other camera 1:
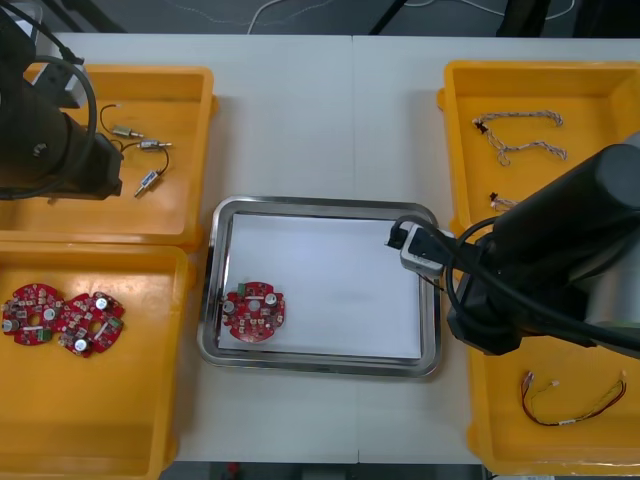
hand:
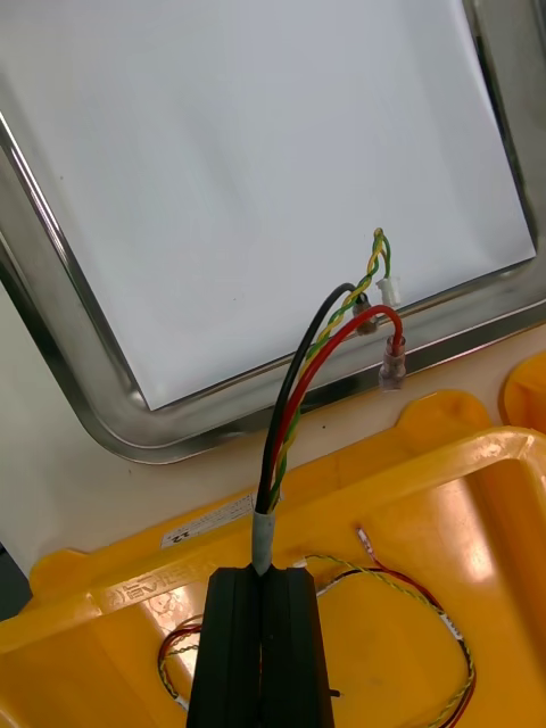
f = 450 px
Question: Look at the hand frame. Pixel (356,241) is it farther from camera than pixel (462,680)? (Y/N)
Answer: N

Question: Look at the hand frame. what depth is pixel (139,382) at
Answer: 9.6 in

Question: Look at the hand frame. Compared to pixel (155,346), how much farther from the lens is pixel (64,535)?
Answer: 1.6 in

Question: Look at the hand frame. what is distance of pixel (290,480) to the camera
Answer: 9.7 in

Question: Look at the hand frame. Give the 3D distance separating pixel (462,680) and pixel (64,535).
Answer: 10.9 in

